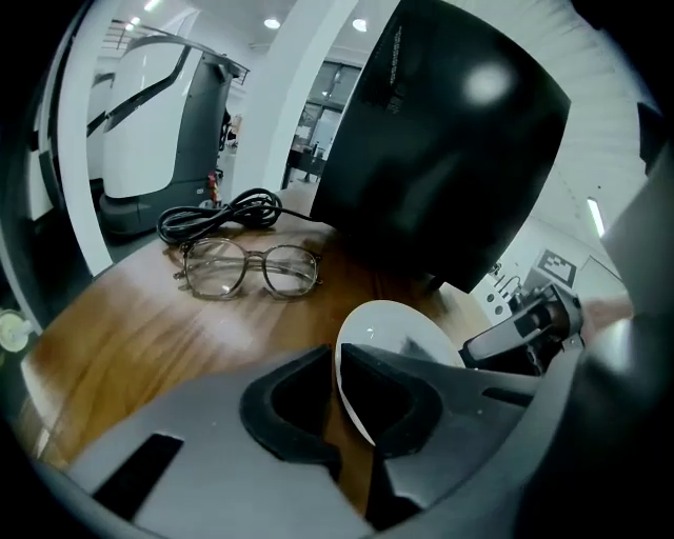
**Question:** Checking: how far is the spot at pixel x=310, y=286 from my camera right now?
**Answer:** The camera sees the spot at pixel x=310, y=286 at a depth of 9.0 in.

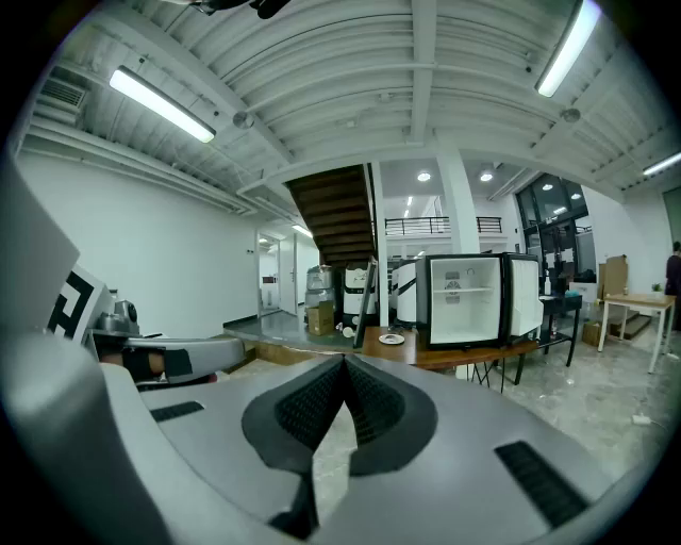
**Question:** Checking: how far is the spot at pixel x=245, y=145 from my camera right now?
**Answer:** The camera sees the spot at pixel x=245, y=145 at a depth of 82.6 in.

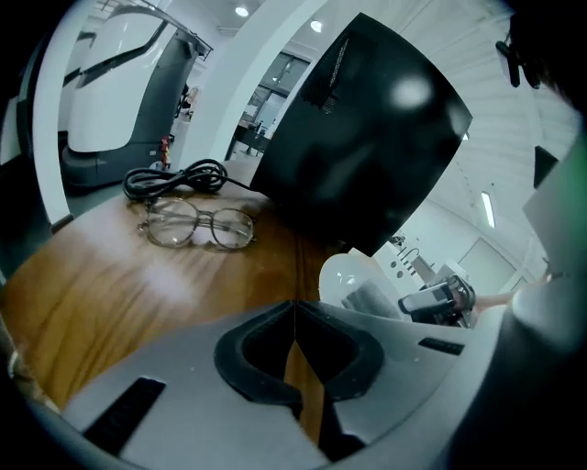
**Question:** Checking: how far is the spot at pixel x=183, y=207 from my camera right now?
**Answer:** The camera sees the spot at pixel x=183, y=207 at a depth of 8.9 in.

